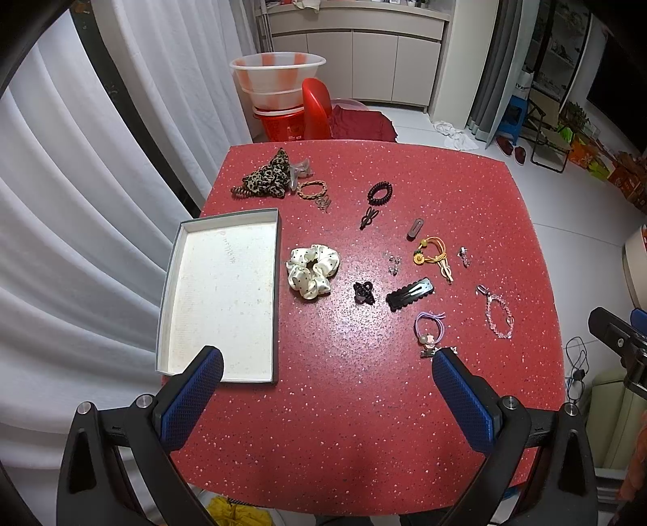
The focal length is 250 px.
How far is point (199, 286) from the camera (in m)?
0.410
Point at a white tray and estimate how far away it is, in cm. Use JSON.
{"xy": [221, 287], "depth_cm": 40.7}
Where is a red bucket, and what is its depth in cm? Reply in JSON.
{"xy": [284, 125], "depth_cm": 113.9}
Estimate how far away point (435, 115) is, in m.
1.418
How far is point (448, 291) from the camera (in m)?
0.386
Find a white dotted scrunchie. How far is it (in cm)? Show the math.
Pixel: (311, 283)
Opposite edges: (286, 262), (329, 277)
Apparent span = √((329 − 286)² + (277 − 262)²) = 46 px
True span ≈ 7.3 cm
Distance from the camera = focal length × true span / apparent span = 250 × 7.3 / 46 = 39.7 cm
